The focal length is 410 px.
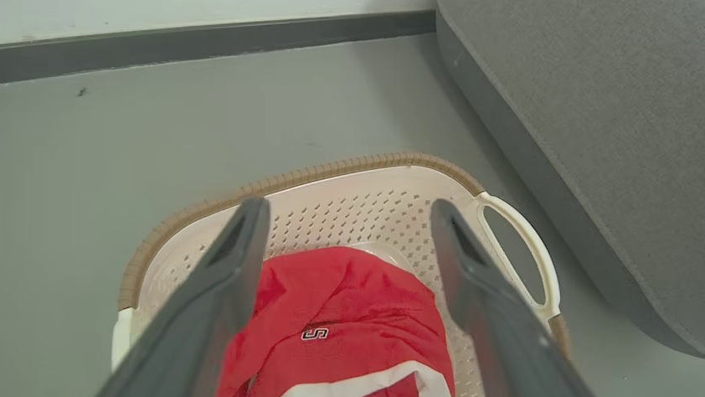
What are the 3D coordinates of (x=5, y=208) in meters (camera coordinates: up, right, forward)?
(-0.009, -0.334, 0.373)

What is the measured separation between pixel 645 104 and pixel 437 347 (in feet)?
0.951

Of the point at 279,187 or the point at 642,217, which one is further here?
the point at 642,217

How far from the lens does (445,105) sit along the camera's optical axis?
24.13 inches

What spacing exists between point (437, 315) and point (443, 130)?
290 millimetres

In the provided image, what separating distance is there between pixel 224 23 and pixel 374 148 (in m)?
0.245

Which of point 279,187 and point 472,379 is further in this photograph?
point 472,379

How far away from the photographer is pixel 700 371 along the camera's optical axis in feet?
1.732

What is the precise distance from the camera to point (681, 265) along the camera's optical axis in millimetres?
368

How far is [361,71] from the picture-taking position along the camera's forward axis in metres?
0.595

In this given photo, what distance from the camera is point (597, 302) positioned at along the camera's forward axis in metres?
0.531

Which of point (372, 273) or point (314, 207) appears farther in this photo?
point (372, 273)

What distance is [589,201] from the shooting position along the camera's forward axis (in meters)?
0.428

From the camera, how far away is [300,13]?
1.764 feet

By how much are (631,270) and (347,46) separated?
464 millimetres

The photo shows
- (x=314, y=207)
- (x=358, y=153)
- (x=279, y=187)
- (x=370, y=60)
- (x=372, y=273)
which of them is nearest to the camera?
(x=279, y=187)

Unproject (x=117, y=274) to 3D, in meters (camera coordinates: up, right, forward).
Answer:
(-0.072, -0.223, 0.378)

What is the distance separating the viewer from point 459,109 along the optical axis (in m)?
0.614

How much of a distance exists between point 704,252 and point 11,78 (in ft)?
2.331

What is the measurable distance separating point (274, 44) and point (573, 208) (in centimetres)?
43.0

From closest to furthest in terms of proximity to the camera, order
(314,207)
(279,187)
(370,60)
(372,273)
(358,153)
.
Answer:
1. (279,187)
2. (314,207)
3. (372,273)
4. (358,153)
5. (370,60)

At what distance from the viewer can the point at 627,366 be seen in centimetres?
50.0

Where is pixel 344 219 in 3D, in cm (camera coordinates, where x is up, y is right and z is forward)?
(-2.1, -0.7, 39.5)
